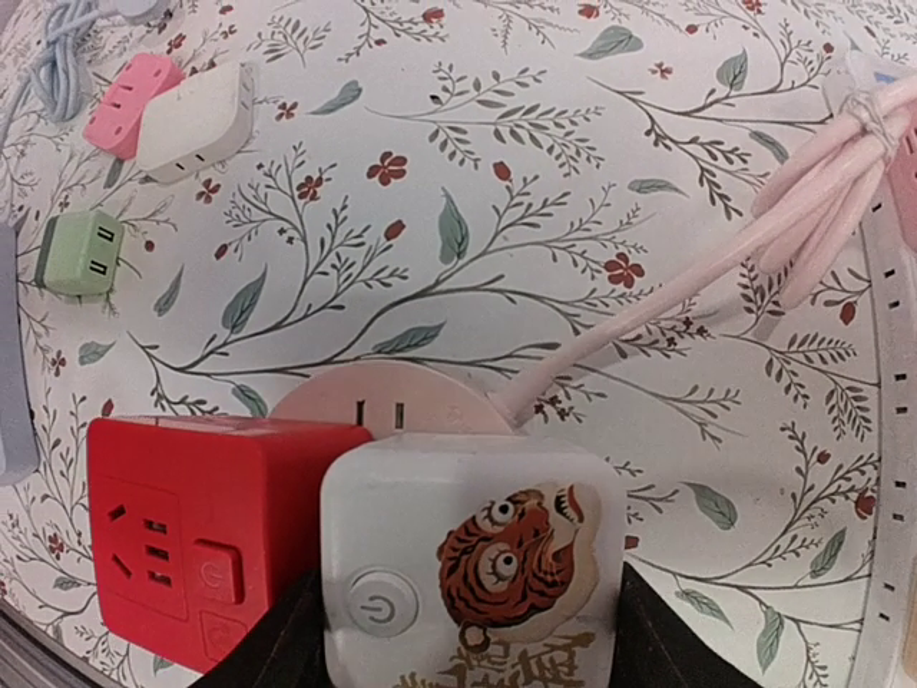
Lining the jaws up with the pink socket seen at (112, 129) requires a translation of 19.9 centimetres left and 10.8 centimetres up.
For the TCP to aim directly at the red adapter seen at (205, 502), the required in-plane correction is 5.2 centimetres left and 2.2 centimetres up.
